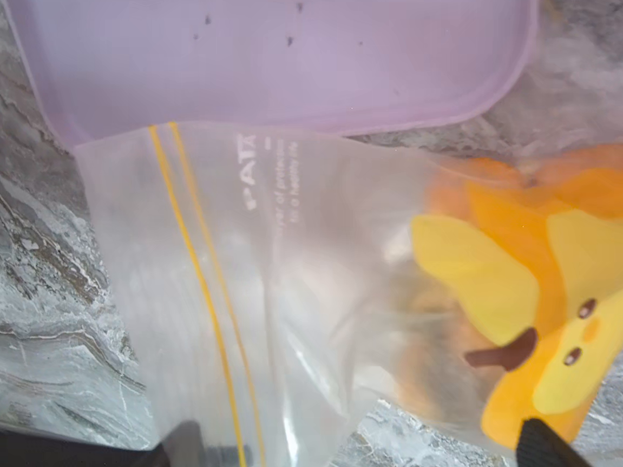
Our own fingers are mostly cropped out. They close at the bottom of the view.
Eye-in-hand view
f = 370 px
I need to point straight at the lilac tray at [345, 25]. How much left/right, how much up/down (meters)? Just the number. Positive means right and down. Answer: -0.006, -0.093
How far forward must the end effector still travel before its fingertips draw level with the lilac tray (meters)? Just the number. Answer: 0.129
